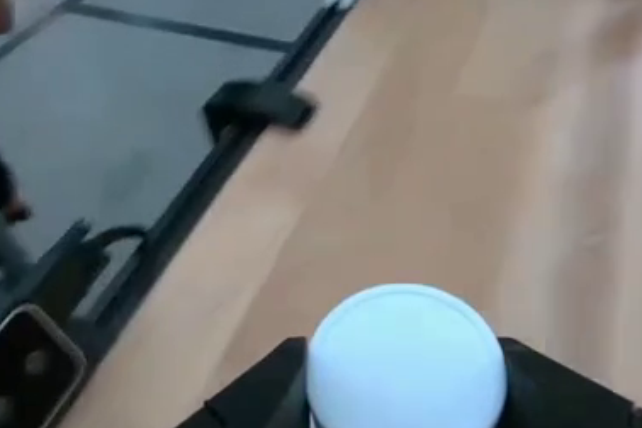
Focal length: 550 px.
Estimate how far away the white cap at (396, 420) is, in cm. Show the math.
Real size ≈ 2.9 cm
Edges: (315, 420), (496, 420)
Size in pixels = 496 - 315 = 181 px
Distance = focal length · real size / size in pixels = 550 · 2.9 / 181 = 8.8 cm
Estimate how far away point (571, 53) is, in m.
0.333
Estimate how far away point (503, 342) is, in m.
0.099
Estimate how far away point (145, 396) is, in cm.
20.7
